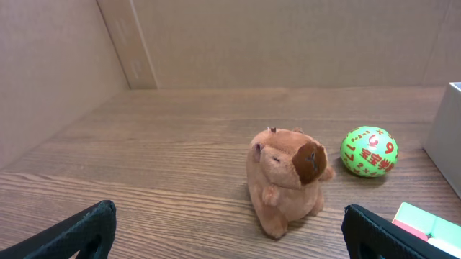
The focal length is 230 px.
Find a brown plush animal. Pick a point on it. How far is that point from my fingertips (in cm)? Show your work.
Where the fingertips would meet: pixel (228, 212), depth ≈ 9.5 cm
Brown plush animal: pixel (286, 177), depth ≈ 21.5 cm
Forward = object depth − fingertip depth = 21.5 − 9.5 = 12.0 cm
Right of the fingertips ≈ 5.1 cm
Down from the fingertips ≈ 1.0 cm
Distance = √(forward² + right² + down²) = √(12.0² + 5.1² + 1.0²) = 13.1 cm
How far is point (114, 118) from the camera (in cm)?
56.3
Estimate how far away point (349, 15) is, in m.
0.477
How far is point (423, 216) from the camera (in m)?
0.202
